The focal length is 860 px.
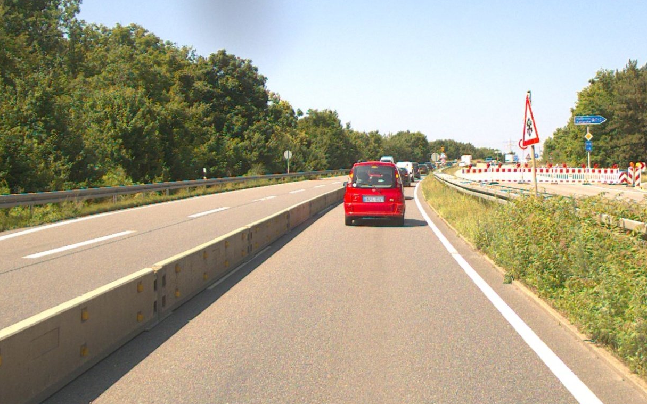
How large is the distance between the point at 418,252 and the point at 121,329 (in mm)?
9139

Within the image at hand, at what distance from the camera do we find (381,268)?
13.3 meters

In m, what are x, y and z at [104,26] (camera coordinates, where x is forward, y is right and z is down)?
(67.24, -16.80, -12.87)

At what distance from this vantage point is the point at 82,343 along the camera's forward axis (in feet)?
20.8

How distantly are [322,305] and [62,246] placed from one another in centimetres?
859

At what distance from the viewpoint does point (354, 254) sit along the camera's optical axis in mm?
15302

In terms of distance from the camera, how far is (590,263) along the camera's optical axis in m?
8.82

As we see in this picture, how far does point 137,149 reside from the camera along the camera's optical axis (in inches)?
1861

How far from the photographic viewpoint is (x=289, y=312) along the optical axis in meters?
9.30

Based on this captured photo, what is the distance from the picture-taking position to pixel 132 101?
4895 centimetres

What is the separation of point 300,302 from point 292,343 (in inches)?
89.5

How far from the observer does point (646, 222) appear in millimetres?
8899

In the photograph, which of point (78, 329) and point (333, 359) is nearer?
point (78, 329)

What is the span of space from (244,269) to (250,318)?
14.6 feet

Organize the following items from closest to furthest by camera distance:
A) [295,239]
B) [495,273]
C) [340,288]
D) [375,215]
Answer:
[340,288], [495,273], [295,239], [375,215]

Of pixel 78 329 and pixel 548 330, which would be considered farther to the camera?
pixel 548 330

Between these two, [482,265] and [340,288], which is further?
[482,265]

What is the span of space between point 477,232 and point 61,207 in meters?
14.0

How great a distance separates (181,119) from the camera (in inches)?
2385

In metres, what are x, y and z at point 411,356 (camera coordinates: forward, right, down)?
(7.08, 0.72, 1.21)

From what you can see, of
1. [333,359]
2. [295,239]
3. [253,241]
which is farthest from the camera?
[295,239]

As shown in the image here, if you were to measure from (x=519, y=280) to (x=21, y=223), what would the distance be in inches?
579

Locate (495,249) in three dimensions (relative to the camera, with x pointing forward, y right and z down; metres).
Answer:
(13.61, 2.75, 0.73)
